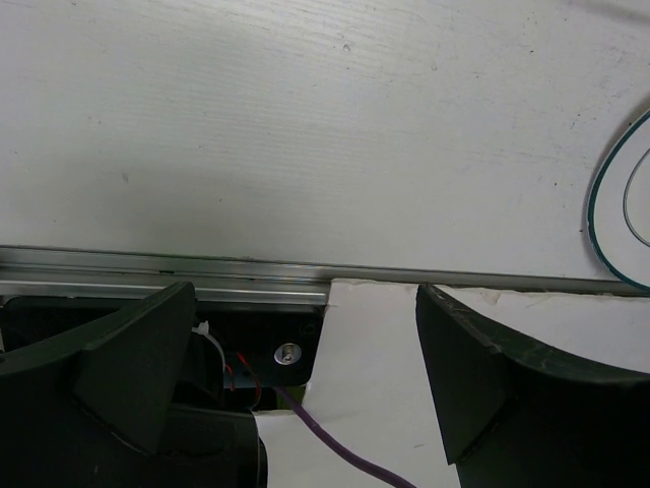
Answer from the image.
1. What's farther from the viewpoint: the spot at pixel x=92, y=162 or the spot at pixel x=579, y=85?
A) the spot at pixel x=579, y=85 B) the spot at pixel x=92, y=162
A) the spot at pixel x=579, y=85
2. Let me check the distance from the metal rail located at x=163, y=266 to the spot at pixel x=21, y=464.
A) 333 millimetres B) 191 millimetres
B) 191 millimetres
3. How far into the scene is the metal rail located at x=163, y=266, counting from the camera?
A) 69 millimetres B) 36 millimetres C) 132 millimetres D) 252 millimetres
D) 252 millimetres
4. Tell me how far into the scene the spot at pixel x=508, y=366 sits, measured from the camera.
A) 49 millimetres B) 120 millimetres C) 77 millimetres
C) 77 millimetres
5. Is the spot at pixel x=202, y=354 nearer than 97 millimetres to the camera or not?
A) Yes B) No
B) No
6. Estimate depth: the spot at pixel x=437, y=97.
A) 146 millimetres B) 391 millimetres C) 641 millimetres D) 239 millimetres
D) 239 millimetres
